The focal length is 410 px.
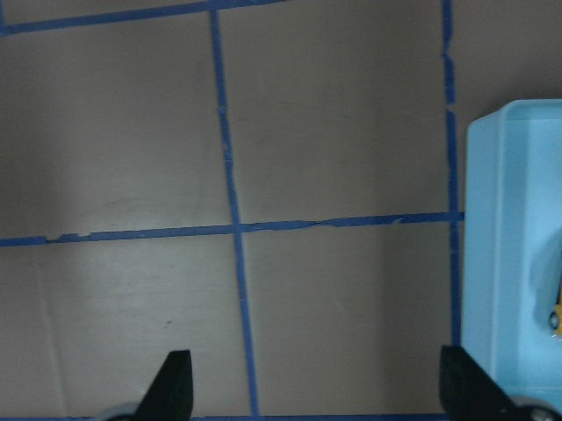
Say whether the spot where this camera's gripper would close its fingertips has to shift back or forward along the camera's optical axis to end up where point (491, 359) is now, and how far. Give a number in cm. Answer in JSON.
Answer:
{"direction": "forward", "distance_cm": 21.3}

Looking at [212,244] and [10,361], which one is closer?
[212,244]

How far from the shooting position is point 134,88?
0.442 meters

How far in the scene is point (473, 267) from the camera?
0.411m

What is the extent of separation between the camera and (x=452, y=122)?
420mm

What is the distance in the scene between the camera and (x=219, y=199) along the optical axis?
1.495 feet

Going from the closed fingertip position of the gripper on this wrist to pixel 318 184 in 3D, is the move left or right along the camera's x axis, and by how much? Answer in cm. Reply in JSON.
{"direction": "right", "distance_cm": 2.4}

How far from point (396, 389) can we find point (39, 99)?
0.527 m

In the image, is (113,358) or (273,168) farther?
(113,358)

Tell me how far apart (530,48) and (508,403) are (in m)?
0.405

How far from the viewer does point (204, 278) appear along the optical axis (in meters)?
0.473

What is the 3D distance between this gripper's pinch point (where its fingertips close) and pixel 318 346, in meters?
0.333

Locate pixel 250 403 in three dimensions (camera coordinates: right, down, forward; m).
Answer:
(-0.044, 0.239, 0.495)

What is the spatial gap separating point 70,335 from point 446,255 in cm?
45.8

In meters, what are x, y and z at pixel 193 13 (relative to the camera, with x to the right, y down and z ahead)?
(-0.097, -0.204, 0.425)

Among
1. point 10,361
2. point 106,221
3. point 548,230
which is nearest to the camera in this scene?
point 548,230

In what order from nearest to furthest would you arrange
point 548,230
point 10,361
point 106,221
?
point 548,230, point 106,221, point 10,361

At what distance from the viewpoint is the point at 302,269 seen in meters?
0.461

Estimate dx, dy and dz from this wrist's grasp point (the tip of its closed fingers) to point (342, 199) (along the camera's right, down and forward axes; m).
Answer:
(0.050, -0.069, 0.284)

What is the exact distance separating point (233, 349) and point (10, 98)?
385 mm

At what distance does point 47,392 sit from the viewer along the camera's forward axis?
517 millimetres

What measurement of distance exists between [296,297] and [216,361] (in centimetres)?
12.9

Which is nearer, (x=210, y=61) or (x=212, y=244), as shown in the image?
(x=210, y=61)

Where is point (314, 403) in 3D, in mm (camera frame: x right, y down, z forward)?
(34, 235, 488)

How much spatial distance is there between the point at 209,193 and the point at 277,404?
269mm

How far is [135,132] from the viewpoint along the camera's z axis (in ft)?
1.478

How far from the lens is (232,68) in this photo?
0.430m
